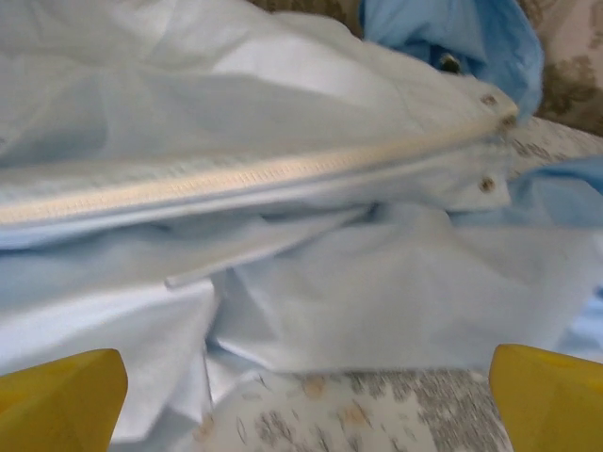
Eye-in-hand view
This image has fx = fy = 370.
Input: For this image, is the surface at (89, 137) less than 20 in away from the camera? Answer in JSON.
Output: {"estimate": true}
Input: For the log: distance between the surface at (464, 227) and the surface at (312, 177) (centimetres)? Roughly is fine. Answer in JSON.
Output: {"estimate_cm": 12}
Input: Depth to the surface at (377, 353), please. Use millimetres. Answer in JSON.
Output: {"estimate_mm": 219}
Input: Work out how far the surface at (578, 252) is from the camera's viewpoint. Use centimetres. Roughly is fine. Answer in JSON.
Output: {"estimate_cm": 20}
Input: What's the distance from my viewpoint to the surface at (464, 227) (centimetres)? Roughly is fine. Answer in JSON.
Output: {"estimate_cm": 26}
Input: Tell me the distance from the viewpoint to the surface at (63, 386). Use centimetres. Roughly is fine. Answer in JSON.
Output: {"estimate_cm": 7}
